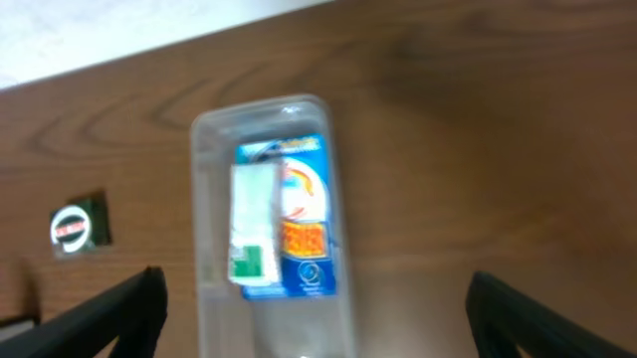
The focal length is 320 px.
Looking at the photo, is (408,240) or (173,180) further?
(173,180)

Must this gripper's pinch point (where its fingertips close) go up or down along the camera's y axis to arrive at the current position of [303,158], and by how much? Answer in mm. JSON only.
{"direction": "up", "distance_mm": 56}

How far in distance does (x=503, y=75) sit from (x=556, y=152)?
104 mm

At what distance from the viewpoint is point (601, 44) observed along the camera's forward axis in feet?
1.164

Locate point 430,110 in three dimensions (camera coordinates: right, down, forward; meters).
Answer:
(0.134, -0.078, 0.376)

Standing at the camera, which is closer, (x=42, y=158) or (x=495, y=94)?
(x=495, y=94)

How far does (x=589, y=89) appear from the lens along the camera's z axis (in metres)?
0.349

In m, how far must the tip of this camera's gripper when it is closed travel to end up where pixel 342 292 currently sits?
0.280

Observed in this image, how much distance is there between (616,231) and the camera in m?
0.323

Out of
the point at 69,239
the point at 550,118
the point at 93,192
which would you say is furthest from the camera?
the point at 93,192

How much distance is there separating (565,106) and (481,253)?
0.611 ft

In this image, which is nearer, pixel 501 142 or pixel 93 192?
pixel 501 142

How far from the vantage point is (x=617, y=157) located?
33.4 centimetres

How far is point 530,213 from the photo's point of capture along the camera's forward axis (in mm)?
339

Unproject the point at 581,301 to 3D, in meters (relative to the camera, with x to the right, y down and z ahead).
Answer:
(0.265, 0.124, 0.318)

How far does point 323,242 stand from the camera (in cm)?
34.1

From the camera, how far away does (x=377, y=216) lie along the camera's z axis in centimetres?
36.7

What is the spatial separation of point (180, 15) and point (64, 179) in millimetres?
279

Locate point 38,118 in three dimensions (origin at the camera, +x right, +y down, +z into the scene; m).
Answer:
(-0.409, -0.087, 0.471)

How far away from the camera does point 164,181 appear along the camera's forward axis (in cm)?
42.0

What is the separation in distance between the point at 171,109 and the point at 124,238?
7.07 inches

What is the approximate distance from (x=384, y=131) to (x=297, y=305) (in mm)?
225

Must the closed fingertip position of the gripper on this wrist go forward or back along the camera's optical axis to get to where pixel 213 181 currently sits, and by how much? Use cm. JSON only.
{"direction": "forward", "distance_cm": 25.3}

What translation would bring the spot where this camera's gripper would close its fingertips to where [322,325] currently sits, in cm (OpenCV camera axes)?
(0.8, 12.9, 26.2)

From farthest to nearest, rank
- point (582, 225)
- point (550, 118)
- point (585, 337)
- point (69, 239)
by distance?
point (69, 239) → point (550, 118) → point (582, 225) → point (585, 337)

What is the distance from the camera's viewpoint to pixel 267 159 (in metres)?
0.366

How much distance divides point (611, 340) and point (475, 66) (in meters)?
0.311
